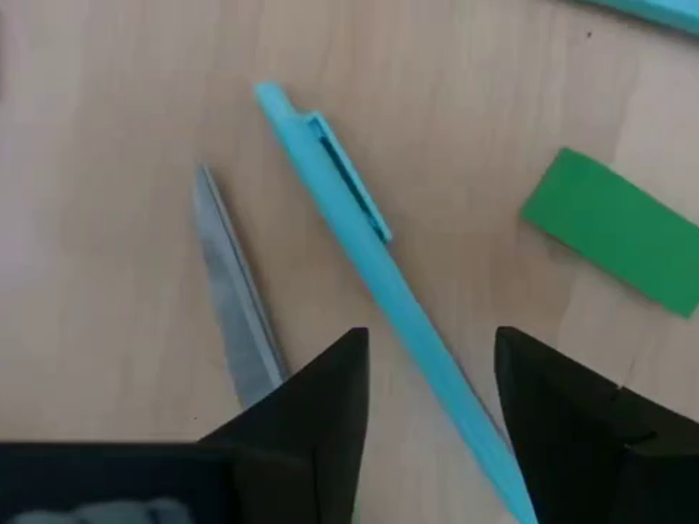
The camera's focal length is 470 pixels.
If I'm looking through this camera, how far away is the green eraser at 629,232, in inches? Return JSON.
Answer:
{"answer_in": 4.3}
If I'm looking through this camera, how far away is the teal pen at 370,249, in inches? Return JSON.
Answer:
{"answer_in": 4.7}
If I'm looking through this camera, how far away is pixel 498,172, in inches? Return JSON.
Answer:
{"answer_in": 4.6}
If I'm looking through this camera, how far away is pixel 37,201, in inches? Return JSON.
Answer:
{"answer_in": 5.5}
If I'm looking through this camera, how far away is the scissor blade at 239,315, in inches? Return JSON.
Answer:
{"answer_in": 5.2}
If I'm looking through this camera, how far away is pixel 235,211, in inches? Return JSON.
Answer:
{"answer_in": 5.2}
